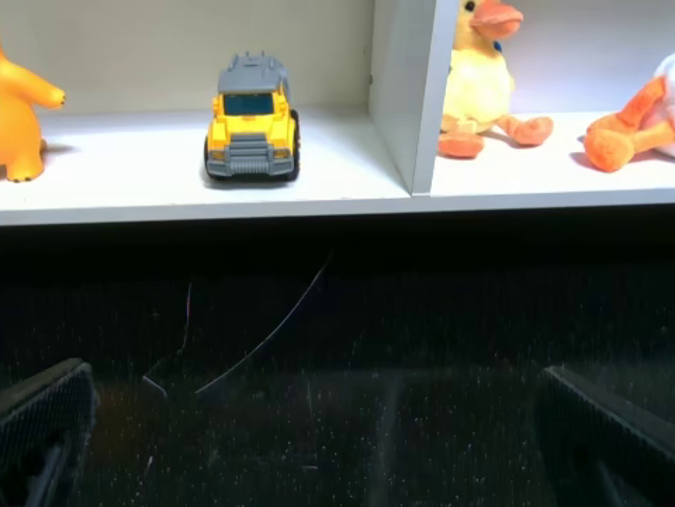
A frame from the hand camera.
The photo places the spot at pixel [33, 357] at a depth of 11.6 inches.
Of the spot at pixel [650, 385] and the spot at pixel [394, 286], the camera is farther from the spot at pixel [394, 286].
For the spot at pixel [31, 410] versus the spot at pixel [560, 348], closer to the camera is the spot at pixel [31, 410].
